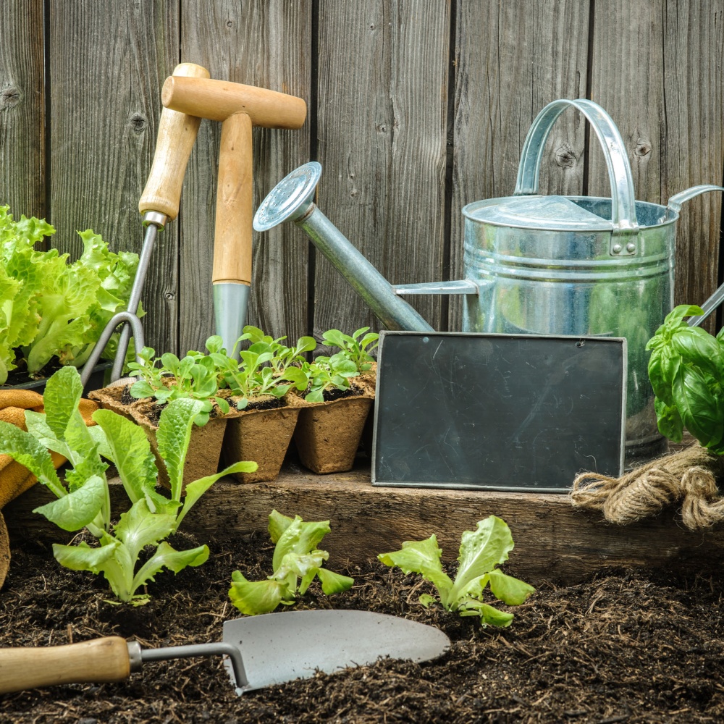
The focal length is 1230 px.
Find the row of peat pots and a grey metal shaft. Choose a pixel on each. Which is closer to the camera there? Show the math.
Row of peat pots: at (263, 431), depth ≈ 92.9 cm
Grey metal shaft: at (138, 285), depth ≈ 104.1 cm
Compare the depths: 92.9 < 104.1
Closer: row of peat pots
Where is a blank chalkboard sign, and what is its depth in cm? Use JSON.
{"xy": [498, 410], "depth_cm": 94.0}
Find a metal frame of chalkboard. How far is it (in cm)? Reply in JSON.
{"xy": [473, 334], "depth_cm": 94.4}
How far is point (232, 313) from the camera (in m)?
1.02
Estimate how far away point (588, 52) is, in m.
1.06
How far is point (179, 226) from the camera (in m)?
1.11
